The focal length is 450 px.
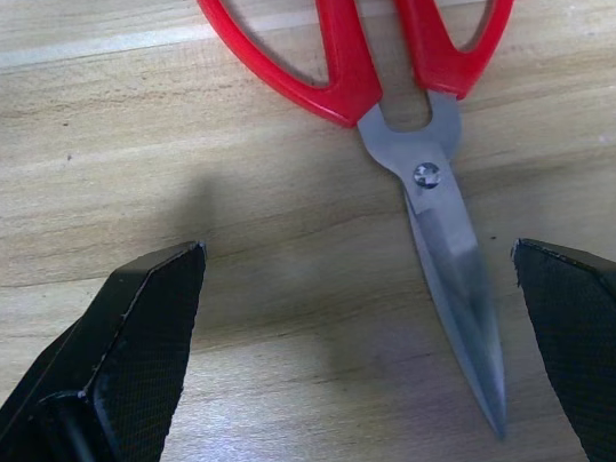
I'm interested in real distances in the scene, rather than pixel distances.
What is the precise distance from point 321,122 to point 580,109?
7.4 centimetres

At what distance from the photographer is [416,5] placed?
4.78 inches

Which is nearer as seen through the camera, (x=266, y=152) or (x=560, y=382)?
(x=560, y=382)

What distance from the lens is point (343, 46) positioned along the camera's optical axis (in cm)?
11.9

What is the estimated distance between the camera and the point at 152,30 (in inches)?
5.00

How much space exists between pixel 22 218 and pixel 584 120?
0.16 metres

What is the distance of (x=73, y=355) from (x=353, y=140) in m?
0.08

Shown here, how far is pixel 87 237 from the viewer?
0.389 ft

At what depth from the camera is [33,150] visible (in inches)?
4.82

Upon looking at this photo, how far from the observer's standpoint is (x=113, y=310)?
69 mm

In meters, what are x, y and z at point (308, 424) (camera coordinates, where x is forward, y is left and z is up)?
(0.110, 0.000, -0.047)

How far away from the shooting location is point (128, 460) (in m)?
0.07

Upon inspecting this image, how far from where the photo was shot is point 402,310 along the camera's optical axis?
114 mm

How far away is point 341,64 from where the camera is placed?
11.8cm

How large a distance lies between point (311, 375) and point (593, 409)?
0.198 ft

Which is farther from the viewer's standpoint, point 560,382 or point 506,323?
point 506,323

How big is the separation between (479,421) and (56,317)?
10.9 cm

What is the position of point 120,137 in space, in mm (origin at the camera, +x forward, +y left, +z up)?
(123, 51, 25)

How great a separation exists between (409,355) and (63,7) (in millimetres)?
137

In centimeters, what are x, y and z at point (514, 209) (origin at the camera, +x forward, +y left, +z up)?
(11.8, -5.5, 0.6)
